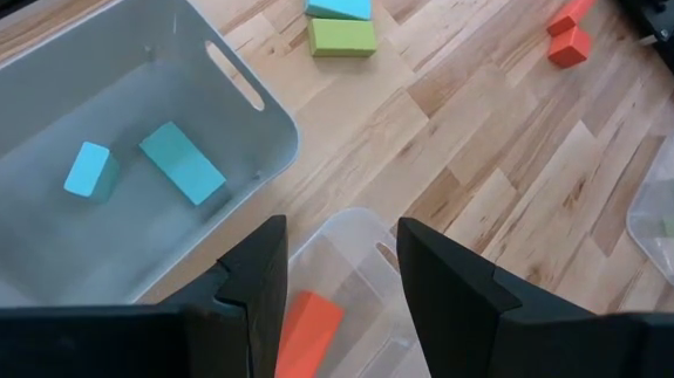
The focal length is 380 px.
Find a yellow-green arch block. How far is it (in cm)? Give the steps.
Location: (341, 38)
Opposite edges: (342, 20), (342, 55)
Size in pixels = 55 − 20 = 35 px
True size ≈ 3.3 cm
Depth = focal length × true size / size in pixels = 380 × 3.3 / 35 = 35.8 cm
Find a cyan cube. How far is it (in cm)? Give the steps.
Location: (94, 173)
Opposite edges: (83, 197), (106, 148)
Size in pixels = √((106 − 83)² + (197 − 148)²) = 54 px
True size ≈ 3.1 cm
Depth = focal length × true size / size in pixels = 380 × 3.1 / 54 = 21.8 cm
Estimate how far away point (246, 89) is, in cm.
32.1
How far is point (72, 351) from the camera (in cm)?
3.6
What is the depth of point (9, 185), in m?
0.251
